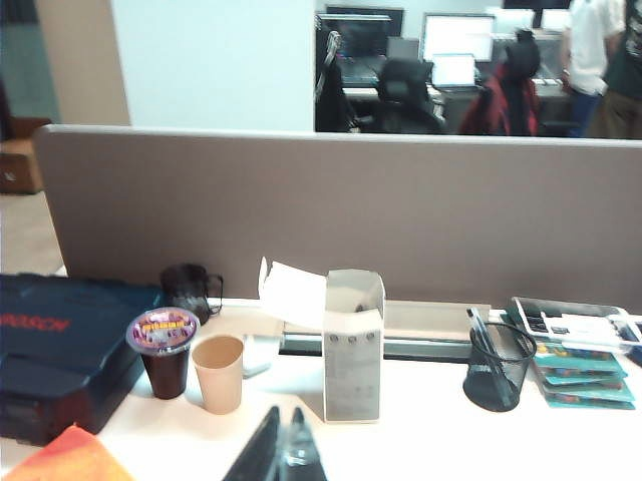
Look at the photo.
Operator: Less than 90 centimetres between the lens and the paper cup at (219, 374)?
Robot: Yep
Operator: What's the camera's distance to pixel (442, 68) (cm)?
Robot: 367.9 centimetres
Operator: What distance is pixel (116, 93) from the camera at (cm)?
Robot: 189.1 centimetres
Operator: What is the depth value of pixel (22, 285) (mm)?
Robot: 791 millimetres
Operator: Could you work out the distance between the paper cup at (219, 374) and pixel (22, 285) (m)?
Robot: 0.436 metres
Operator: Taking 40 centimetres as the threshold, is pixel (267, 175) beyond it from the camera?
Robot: Yep
